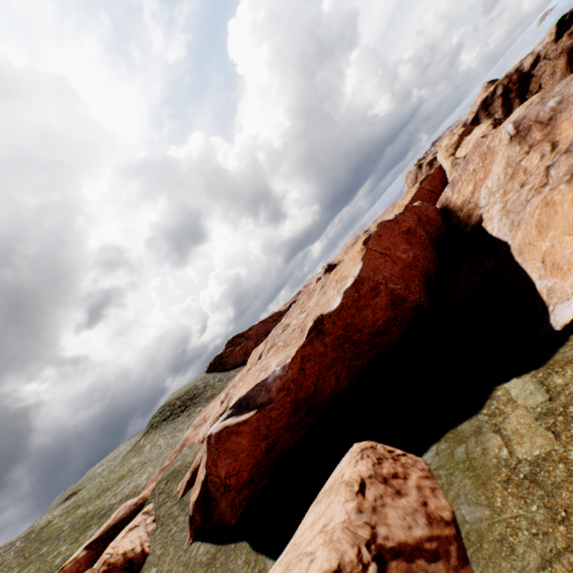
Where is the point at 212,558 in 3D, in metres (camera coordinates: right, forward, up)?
(-4.48, 17.38, -16.48)

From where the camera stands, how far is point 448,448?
13.6m

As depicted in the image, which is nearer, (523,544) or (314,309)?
(523,544)

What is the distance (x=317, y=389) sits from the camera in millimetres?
22109

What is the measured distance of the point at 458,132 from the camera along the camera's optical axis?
165 ft

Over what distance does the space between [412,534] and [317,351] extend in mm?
12583

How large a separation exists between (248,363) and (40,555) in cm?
3330

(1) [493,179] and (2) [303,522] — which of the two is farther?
(1) [493,179]

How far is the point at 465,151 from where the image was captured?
4506cm

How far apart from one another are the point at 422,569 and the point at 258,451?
1274 cm

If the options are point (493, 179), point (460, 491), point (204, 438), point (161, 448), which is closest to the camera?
point (460, 491)

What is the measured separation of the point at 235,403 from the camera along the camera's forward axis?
69.0 feet

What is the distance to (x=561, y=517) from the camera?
8.95 metres

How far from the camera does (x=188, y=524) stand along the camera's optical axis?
2219cm

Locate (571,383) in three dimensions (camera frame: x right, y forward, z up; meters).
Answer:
(12.28, 12.34, -4.18)

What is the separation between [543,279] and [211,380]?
187 feet

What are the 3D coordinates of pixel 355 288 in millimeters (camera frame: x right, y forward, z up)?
(5392, 22266, -174)

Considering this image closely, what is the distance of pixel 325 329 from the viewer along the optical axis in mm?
22125

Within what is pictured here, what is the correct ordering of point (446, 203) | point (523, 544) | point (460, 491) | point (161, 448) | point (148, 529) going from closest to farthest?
point (523, 544) → point (460, 491) → point (148, 529) → point (446, 203) → point (161, 448)

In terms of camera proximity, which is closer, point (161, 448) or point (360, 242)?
point (360, 242)

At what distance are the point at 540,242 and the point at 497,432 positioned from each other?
39.6ft

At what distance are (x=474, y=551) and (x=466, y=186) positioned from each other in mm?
35199

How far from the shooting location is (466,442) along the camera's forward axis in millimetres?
13211
